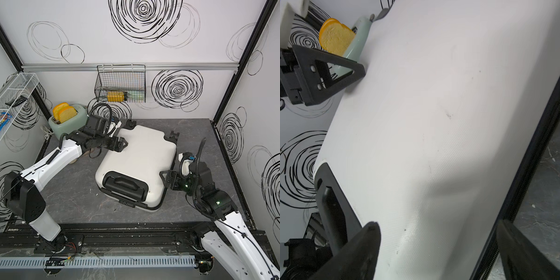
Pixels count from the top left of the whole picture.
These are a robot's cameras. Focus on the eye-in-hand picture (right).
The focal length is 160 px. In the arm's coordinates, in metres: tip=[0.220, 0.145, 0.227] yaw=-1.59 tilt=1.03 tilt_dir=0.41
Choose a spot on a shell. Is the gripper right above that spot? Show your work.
Shell: at (449, 108)
Where the gripper would land: (445, 228)
Error right in the image ≈ 0.007 m
Error up in the image ≈ 0.080 m
Image right, in the arm's axes = (cos(yaw), sin(yaw)) = (cos(-1.59), sin(-1.59)) = (-0.019, -1.000)
Image up, in the arm's axes = (-sin(yaw), cos(yaw)) = (1.000, -0.019)
Move = error right × image right + error up × image up = 0.007 × (-0.019, -1.000) + 0.080 × (1.000, -0.019) = (0.080, -0.009) m
Target = tip + move = (0.220, 0.145) + (0.080, -0.009) = (0.300, 0.136) m
Distance to move = √(0.080² + (-0.009)²) = 0.081 m
Lined up (within 0.02 m)? 0.081 ≥ 0.02, so no
